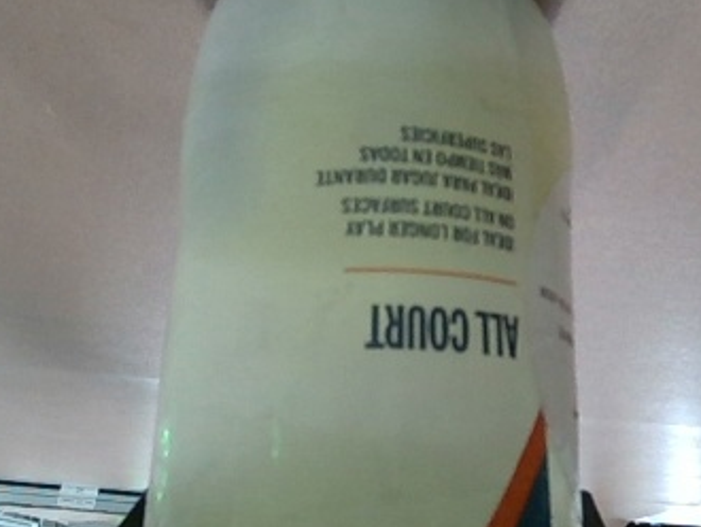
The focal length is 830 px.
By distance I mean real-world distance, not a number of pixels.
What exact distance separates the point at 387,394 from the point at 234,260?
0.031m

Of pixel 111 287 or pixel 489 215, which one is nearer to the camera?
pixel 489 215

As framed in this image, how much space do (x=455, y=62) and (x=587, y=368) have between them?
30.2 cm

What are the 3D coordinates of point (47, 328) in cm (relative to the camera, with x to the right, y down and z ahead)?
(-15.0, 3.2, 42.5)

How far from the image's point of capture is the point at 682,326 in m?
0.330

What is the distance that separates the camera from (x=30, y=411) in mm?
656

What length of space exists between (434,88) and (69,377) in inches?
17.86

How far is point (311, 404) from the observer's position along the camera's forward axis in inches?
4.51

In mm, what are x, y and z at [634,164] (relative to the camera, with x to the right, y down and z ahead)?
(76, -27, 214)

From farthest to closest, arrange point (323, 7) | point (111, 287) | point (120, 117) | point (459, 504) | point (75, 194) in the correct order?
point (111, 287)
point (75, 194)
point (120, 117)
point (323, 7)
point (459, 504)

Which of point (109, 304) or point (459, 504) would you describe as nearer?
point (459, 504)

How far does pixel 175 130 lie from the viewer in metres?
0.225

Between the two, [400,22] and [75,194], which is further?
[75,194]

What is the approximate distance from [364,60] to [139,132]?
11.7 centimetres

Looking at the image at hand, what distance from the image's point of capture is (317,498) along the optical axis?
11.1 centimetres

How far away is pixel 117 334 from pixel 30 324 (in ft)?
0.137

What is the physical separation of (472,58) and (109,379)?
0.440 metres

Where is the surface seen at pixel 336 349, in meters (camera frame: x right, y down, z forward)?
(-0.002, 0.012, 0.116)

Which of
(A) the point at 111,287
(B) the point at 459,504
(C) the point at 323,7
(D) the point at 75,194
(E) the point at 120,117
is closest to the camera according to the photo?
(B) the point at 459,504

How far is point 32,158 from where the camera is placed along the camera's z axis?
24.9cm

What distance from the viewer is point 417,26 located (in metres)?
0.130

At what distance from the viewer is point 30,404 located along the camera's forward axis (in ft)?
2.055

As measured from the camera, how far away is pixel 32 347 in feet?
1.527
